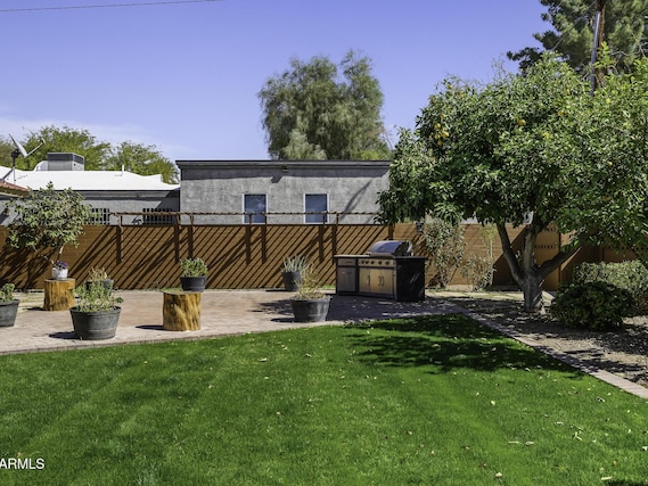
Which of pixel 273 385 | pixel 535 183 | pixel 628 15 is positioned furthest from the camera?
pixel 628 15

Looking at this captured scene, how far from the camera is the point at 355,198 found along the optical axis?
18.7 m

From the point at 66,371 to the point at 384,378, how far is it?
370 cm

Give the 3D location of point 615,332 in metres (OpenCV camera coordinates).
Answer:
(4.69, 1.45, 8.80)

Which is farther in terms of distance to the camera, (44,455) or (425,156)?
(425,156)

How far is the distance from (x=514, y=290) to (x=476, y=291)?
4.36 feet

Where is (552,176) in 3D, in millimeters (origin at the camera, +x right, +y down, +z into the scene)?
(3743, -1080, 8949)

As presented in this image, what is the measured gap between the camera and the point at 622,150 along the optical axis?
6.19 metres

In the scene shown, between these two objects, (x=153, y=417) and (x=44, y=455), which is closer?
(x=44, y=455)

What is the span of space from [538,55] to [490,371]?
2825cm

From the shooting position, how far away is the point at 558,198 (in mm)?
9572

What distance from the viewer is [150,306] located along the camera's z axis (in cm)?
1227

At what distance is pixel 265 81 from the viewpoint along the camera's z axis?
3430cm

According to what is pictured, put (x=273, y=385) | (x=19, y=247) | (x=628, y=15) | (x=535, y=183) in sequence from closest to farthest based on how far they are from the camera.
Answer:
(x=273, y=385) → (x=535, y=183) → (x=19, y=247) → (x=628, y=15)

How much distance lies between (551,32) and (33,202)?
26.5m

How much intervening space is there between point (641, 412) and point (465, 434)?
1.78 metres

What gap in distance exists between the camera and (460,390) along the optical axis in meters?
5.61

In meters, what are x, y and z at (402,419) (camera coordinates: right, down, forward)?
(0.68, 1.53, 4.75)

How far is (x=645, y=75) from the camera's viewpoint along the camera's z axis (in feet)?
20.0

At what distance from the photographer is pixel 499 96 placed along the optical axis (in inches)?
404

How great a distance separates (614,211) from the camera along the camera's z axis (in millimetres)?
6003

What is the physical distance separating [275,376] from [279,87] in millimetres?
30207

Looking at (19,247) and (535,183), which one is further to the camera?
(19,247)
